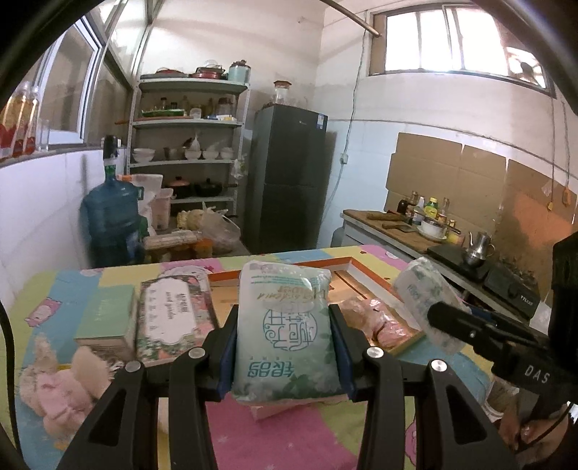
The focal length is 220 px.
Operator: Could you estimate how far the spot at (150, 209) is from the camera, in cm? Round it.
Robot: 109 cm
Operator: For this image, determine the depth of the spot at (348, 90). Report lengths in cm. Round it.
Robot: 171 cm
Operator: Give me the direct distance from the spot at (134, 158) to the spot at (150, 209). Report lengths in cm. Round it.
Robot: 74 cm
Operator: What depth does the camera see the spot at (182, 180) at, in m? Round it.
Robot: 1.81 m
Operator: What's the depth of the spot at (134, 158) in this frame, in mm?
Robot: 1365 mm
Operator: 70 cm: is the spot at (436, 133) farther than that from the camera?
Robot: yes
